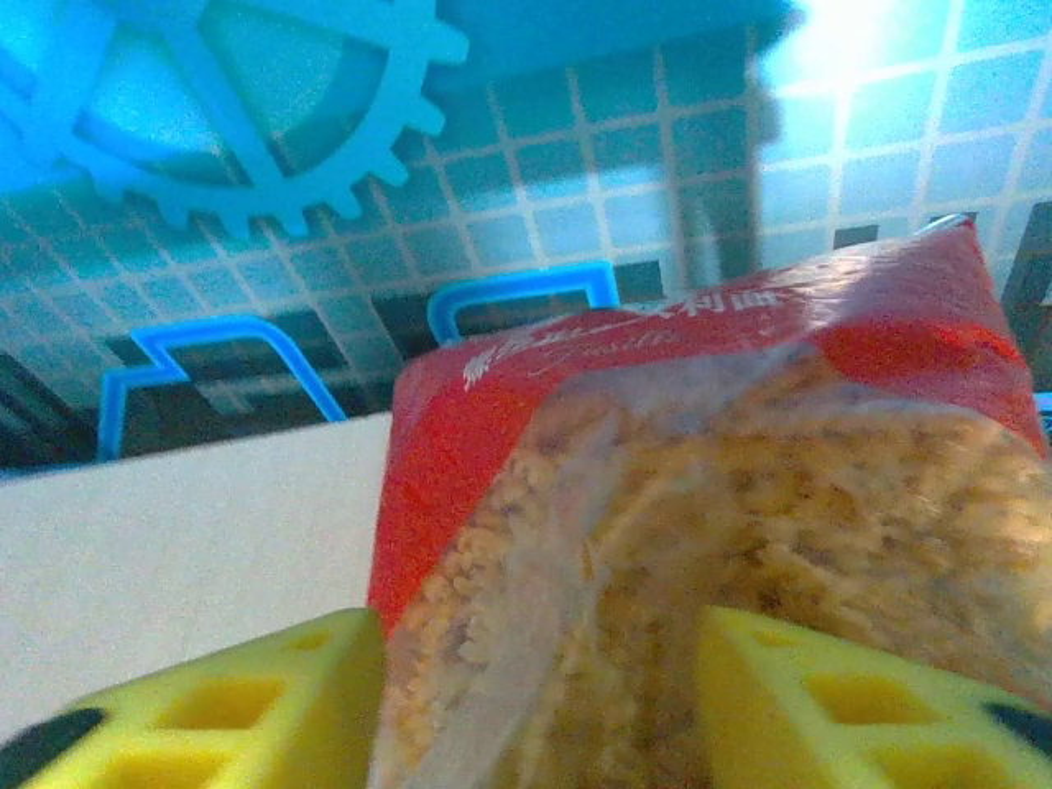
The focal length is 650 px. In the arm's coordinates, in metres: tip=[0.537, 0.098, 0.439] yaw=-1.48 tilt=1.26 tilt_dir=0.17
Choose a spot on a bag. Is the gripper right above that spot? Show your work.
Bag: at (806, 444)
Going straight down, the gripper lands at: (570, 698)
Gap right in the image ~ 0.051 m
Gap up in the image ~ 0.043 m
Image right, in the arm's axes = (cos(yaw), sin(yaw)) = (cos(-1.48), sin(-1.48)) = (0.091, -0.996)
Image up, in the arm's axes = (-sin(yaw), cos(yaw)) = (0.996, 0.091)
Move = gap right * image right + gap up * image up = 0.051 * (0.091, -0.996) + 0.043 * (0.996, 0.091) = (0.047, -0.047) m
Target = tip + move = (0.537, 0.098) + (0.047, -0.047) = (0.584, 0.051) m
Distance to move = sqrt(0.047**2 + (-0.047)**2) = 0.066 m
Lined up (within 0.02 m)? 0.066 >= 0.02, so no
